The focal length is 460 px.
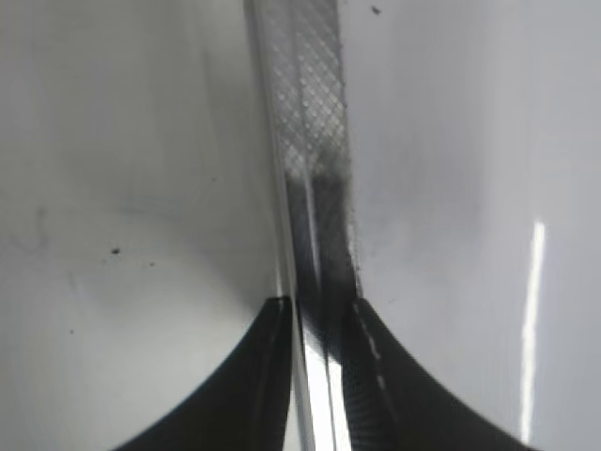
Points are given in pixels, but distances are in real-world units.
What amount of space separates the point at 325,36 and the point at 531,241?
0.257 ft

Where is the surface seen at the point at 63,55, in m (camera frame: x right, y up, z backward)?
(-0.049, 0.032, -0.096)

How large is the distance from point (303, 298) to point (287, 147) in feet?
0.12

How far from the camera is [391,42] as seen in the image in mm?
103

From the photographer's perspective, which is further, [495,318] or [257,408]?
[495,318]

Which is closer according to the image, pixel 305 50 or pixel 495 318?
pixel 305 50

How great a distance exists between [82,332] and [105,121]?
0.178 feet

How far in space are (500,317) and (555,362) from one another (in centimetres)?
2.7

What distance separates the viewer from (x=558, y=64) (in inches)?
4.37

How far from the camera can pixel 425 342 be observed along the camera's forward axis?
132 millimetres

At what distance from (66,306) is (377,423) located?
8.3 cm

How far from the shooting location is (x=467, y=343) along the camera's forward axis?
5.29 inches

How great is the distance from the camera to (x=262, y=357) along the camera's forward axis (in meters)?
0.09

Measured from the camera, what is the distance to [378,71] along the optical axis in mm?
105

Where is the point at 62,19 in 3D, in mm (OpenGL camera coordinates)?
(-48, 39, -94)

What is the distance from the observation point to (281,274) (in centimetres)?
12.0

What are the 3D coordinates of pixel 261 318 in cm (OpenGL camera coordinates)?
(-0.9, -2.4, -10.3)

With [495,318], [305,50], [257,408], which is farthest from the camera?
[495,318]

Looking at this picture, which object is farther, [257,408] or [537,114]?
[537,114]

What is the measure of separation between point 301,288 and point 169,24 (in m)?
0.07

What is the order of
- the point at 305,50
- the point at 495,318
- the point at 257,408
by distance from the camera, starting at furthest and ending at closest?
the point at 495,318 > the point at 305,50 > the point at 257,408

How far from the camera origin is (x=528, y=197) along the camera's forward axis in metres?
0.12

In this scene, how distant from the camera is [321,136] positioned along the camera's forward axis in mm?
106
